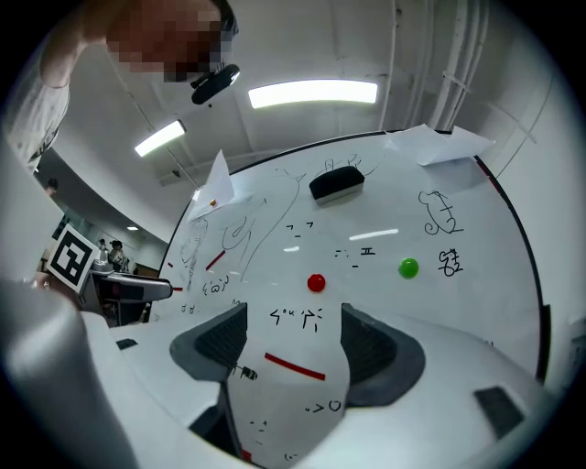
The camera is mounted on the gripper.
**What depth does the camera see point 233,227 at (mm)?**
379 mm from the camera.

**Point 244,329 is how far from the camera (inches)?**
About 3.2 in from the camera.

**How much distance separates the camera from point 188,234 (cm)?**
It's 47.7 cm away.

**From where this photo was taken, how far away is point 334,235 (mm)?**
Point 334,235 sits about 254 mm away.

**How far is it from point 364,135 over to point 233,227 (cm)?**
About 51.4 cm apart.

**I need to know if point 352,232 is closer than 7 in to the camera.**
no

